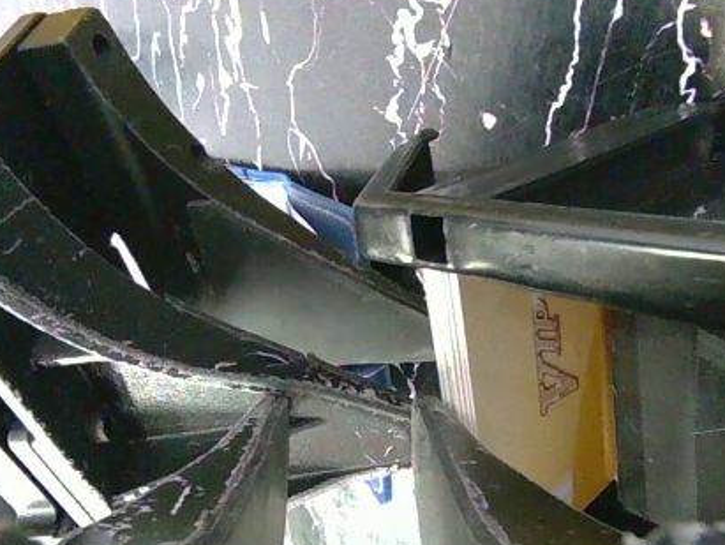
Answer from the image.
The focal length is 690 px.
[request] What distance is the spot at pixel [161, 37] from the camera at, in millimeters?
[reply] 308 mm.
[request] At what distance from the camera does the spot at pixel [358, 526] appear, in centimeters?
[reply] 32.4 cm.
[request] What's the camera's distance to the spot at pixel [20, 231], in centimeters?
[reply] 11.3 cm.
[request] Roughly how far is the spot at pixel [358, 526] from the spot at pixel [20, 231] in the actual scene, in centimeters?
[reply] 25.3 cm.
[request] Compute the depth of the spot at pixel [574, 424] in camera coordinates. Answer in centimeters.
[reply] 15.9 cm.
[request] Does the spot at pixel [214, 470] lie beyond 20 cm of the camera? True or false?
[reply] False.
